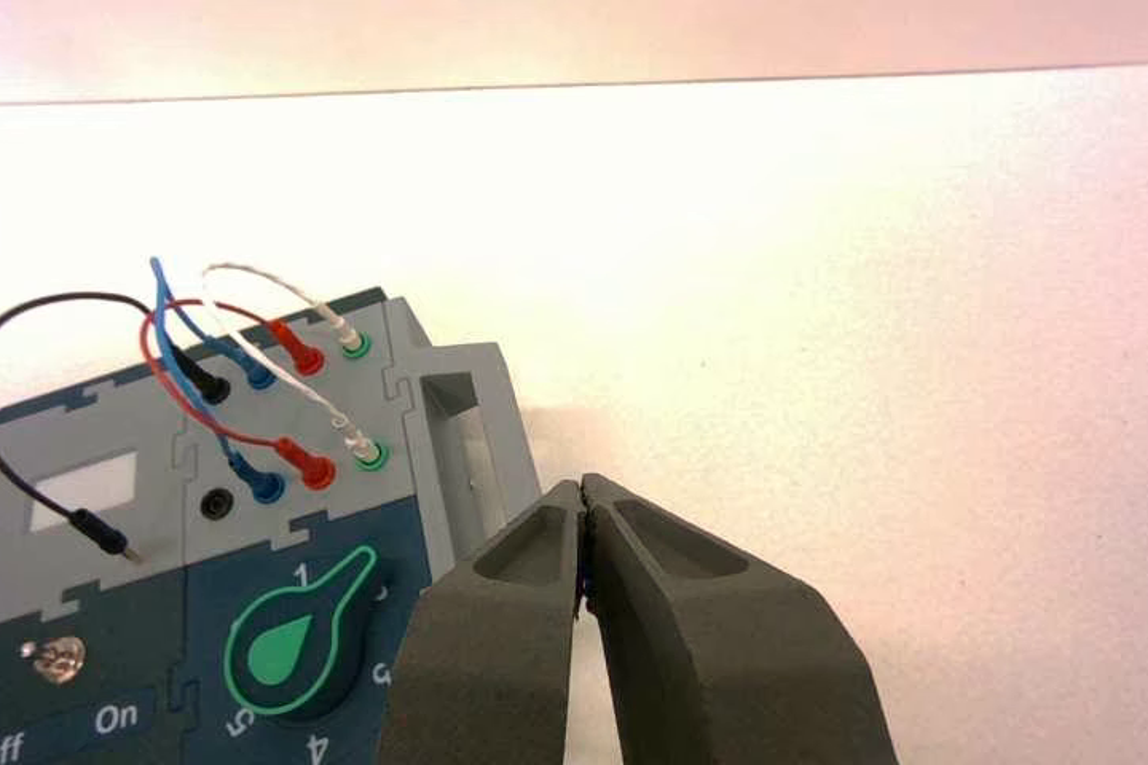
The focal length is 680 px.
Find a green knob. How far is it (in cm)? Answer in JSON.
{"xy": [295, 638], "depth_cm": 22.7}
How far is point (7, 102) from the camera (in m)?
0.610
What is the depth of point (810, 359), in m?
0.360
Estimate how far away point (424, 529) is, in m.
0.258
